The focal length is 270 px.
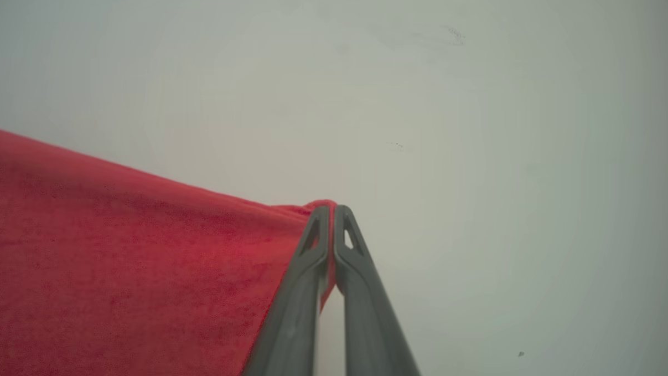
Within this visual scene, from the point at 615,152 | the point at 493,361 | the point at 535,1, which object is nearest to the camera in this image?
the point at 493,361

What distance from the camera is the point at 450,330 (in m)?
0.298

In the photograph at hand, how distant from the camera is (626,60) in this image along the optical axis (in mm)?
347

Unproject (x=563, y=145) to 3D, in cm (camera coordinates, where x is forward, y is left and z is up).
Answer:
(33.5, -29.5, 5.5)

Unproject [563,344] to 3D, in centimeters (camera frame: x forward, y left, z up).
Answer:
(29.2, -27.5, -18.7)

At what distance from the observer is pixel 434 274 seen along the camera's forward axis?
320 millimetres

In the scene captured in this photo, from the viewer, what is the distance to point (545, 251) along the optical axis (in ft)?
1.032

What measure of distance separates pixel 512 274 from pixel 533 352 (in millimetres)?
95

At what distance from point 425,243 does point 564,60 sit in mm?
310

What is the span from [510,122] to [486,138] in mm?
39

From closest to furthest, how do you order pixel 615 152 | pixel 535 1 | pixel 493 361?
pixel 493 361
pixel 615 152
pixel 535 1

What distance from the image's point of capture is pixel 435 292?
1.029 feet

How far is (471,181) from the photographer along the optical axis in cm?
34.0

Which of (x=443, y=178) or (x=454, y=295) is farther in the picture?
(x=443, y=178)

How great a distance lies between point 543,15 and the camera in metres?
0.363

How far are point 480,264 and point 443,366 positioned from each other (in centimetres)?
12.6

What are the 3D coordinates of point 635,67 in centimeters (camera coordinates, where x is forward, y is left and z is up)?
(34.5, -41.1, 16.6)

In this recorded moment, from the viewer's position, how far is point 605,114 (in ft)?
1.106

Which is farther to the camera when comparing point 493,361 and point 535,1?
point 535,1

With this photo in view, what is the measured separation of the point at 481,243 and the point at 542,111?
7.53 inches

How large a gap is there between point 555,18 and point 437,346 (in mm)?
454

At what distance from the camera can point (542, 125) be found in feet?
1.123
